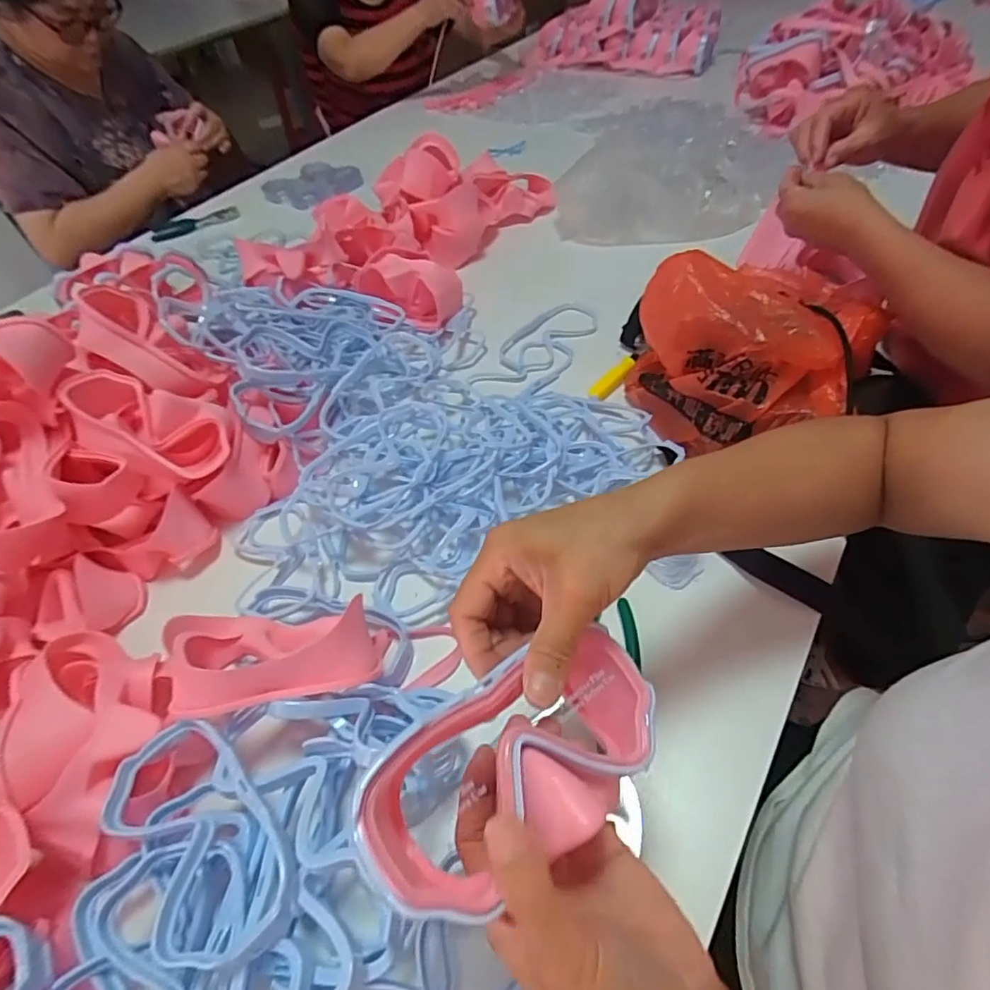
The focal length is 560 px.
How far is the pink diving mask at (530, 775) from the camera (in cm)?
25.4
